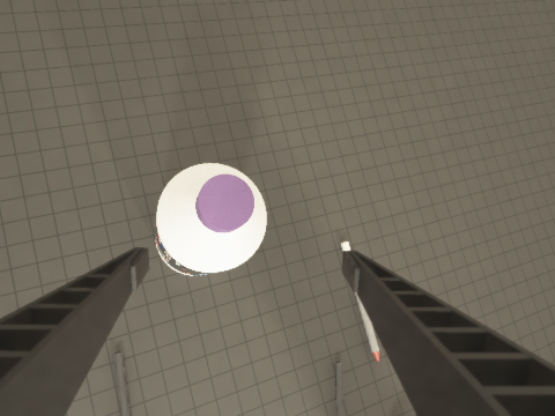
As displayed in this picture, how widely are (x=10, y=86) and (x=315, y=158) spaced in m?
0.276

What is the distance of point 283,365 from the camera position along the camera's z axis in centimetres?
33.4

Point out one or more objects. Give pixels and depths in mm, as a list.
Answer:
- bottle (216, 212): 195 mm
- pen (364, 318): 361 mm

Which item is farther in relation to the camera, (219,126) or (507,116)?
(507,116)

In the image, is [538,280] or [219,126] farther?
[538,280]

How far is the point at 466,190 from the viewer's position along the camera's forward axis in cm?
43.7

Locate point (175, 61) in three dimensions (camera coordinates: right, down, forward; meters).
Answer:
(-0.098, -0.139, 0.357)

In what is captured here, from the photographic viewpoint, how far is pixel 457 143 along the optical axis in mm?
446

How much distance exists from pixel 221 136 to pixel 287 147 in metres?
0.066

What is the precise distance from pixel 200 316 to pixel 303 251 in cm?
11.1

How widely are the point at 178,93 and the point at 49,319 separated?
302mm

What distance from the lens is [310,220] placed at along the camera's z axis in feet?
1.212

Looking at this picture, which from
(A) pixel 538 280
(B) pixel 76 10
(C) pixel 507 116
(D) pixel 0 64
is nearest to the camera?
(D) pixel 0 64

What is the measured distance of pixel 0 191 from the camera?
290mm

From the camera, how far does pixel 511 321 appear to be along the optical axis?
42.1 cm

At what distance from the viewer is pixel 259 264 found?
0.345 metres

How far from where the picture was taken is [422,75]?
450 millimetres

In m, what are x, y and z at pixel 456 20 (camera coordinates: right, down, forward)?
(0.223, -0.236, 0.485)
